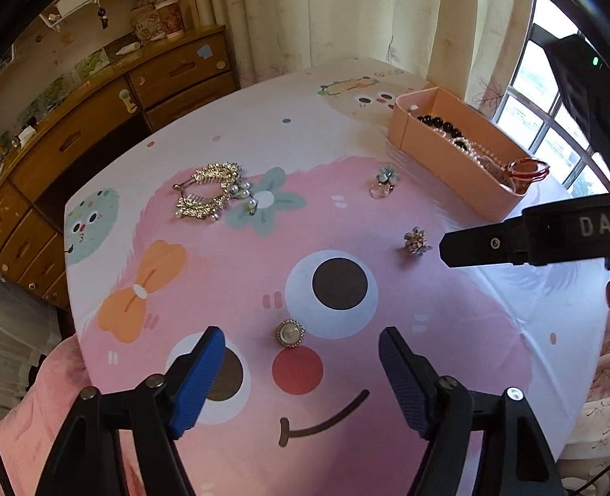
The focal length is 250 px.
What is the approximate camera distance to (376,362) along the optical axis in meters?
0.16

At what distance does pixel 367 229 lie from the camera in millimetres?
209

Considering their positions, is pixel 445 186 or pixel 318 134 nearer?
pixel 445 186

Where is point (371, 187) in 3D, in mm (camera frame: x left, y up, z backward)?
(-63, 58, -232)

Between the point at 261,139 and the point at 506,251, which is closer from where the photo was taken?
the point at 506,251

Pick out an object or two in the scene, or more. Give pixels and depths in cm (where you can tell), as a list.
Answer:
- small flower stud [416,242]: 18.8 cm
- cartoon tablecloth [341,439]: 13.0 cm
- black bead bracelet [440,125]
- red bangle [527,169]
- round pearl brooch [290,333]: 16.7 cm
- peach tray [444,167]: 22.5 cm

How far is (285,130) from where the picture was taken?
11.17 inches

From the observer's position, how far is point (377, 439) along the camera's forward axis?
12.8 cm

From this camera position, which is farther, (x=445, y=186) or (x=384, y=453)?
(x=445, y=186)

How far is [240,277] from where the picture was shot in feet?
0.63

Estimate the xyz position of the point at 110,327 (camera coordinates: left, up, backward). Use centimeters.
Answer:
(17.5, -6.8, -16.9)

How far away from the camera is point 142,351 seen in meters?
0.16

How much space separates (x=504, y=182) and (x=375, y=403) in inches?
10.86

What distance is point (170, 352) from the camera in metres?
0.16

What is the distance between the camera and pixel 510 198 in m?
0.18

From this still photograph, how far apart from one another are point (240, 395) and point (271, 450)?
0.04m

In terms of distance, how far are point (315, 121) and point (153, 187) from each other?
0.21 m

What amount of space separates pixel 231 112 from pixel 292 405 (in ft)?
1.18
